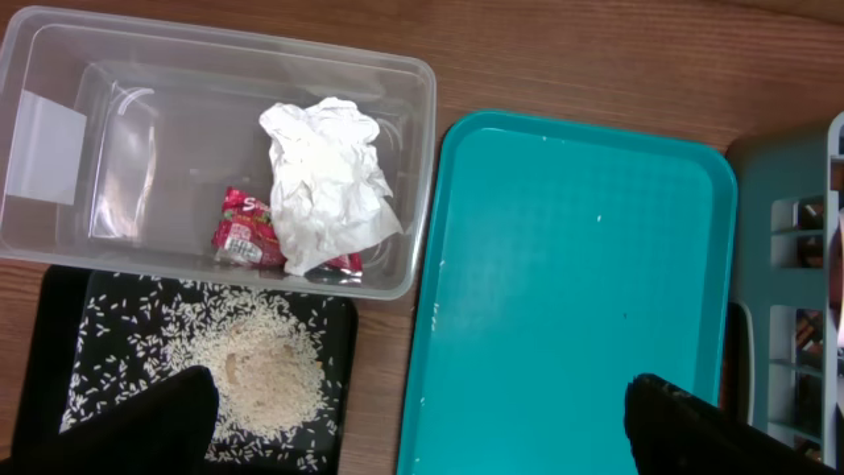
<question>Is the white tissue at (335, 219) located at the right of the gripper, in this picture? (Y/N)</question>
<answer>N.</answer>
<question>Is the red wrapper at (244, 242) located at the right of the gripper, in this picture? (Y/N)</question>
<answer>N.</answer>
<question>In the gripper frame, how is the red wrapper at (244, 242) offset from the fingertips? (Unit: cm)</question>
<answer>15.8 centimetres left, 9.6 centimetres down, 26.7 centimetres forward.</answer>
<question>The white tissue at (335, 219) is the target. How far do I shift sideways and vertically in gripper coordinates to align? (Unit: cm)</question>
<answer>7.7 centimetres left, 7.9 centimetres down.</answer>
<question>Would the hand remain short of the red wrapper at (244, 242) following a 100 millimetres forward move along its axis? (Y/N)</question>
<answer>Y.</answer>
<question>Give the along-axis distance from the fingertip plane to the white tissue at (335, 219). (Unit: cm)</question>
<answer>27.5 centimetres.</answer>
